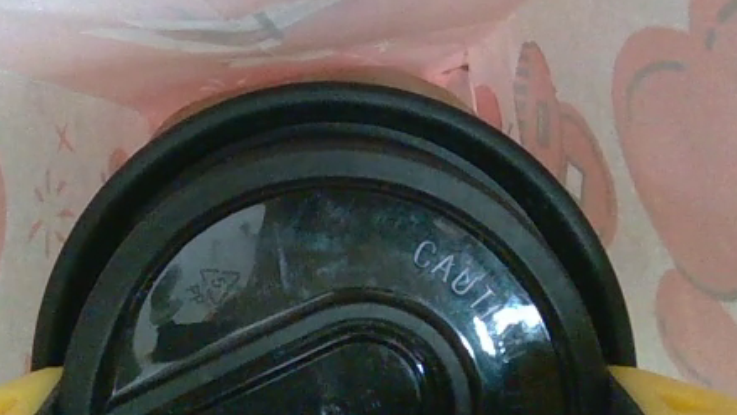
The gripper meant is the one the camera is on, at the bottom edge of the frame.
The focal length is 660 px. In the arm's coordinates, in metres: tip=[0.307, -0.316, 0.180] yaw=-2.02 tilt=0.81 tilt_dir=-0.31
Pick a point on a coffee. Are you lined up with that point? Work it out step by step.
Coffee: at (328, 330)
Going straight down, the gripper lands at: (339, 406)
Offset right in the image ≈ 0.000 m
Offset up in the image ≈ 0.009 m
Image right, in the arm's axes = (cos(yaw), sin(yaw)) = (cos(-2.02), sin(-2.02)) = (-0.434, -0.901)
Image up, in the arm's axes = (-sin(yaw), cos(yaw)) = (0.901, -0.434)
Move = offset right · image right + offset up · image up = 0.000 · (-0.434, -0.901) + 0.009 · (0.901, -0.434) = (0.008, -0.004) m
Goal = tip + move = (0.307, -0.316) + (0.008, -0.004) = (0.315, -0.320) m
Length of the move = √(0.008² + (-0.004)²) = 0.009 m
Lined up (within 0.02 m)? 0.009 < 0.02, so yes
